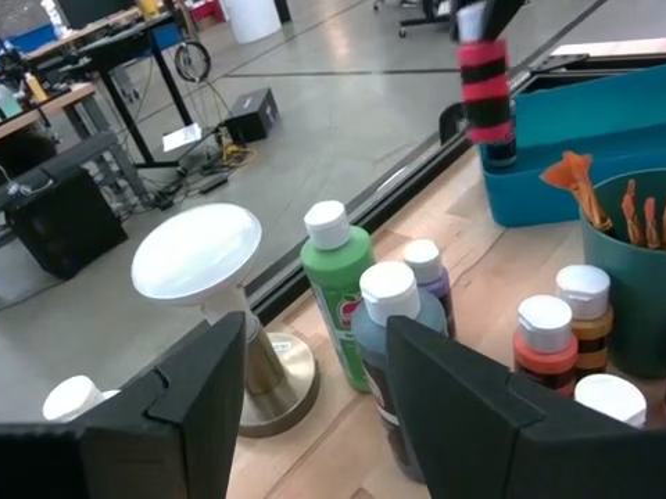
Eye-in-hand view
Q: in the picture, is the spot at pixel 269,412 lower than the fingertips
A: Yes.
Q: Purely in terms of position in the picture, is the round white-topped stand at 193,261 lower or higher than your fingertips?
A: In the picture, the round white-topped stand at 193,261 appears higher than the fingertips.
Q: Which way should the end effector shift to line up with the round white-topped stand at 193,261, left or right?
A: Left, no doubt.
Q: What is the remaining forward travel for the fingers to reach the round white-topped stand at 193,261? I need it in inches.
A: Around 7.0 inches to go.
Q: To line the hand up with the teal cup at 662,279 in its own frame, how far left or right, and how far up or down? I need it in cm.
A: The in-plane displacement from the gripper axis to the teal cup at 662,279 amounts to 20.1 centimeters to the right and 4.1 centimeters down.
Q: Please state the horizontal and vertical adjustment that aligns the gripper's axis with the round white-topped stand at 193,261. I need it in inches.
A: Shift 2.5 inches to the left and 1.9 inches down.
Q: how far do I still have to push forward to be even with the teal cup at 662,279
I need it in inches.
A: It's 5.1 inches.
